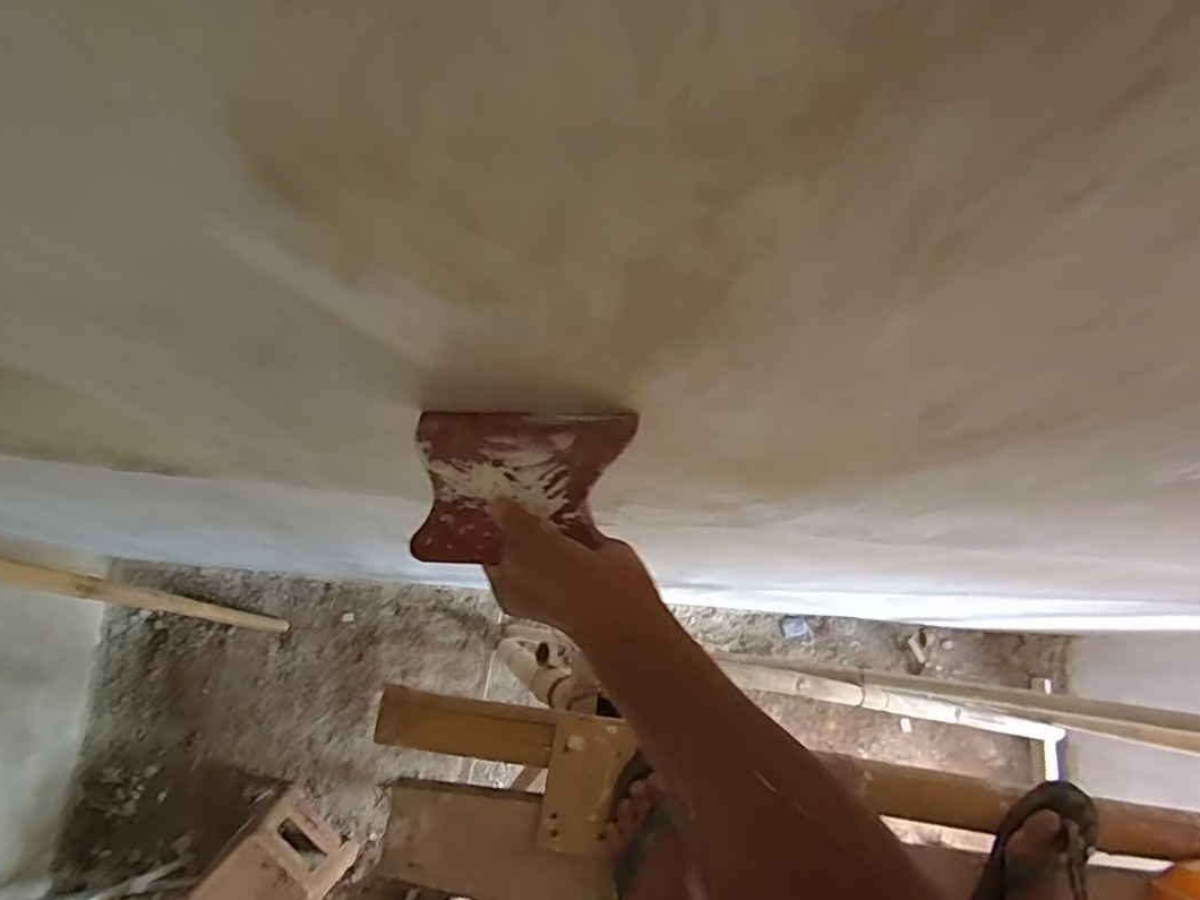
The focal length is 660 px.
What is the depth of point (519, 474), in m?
0.470
